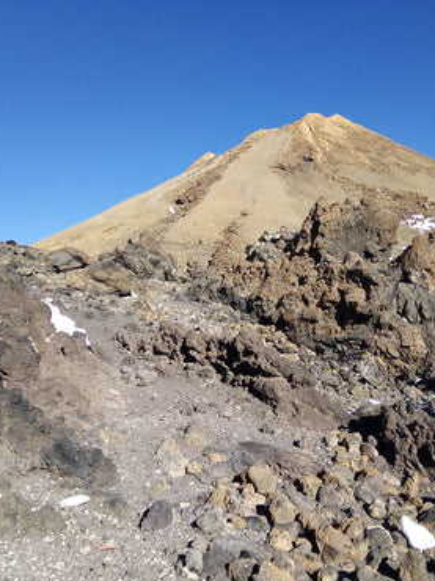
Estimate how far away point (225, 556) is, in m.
3.523
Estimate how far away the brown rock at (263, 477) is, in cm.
447.3
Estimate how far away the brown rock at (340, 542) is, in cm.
372.3
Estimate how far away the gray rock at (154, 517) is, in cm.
382.8
